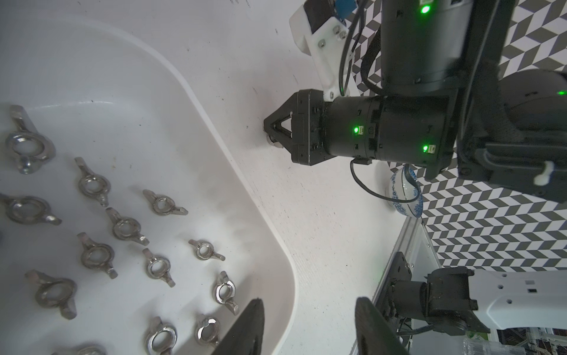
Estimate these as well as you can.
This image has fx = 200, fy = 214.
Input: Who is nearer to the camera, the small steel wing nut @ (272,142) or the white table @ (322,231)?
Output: The small steel wing nut.
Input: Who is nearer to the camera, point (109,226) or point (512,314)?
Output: Point (109,226).
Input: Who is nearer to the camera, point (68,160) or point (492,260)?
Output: Point (68,160).
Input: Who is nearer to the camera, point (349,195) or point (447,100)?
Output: Point (447,100).
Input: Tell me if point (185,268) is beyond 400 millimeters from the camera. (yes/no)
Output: No.
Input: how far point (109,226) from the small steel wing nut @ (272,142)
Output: 175 millimeters.
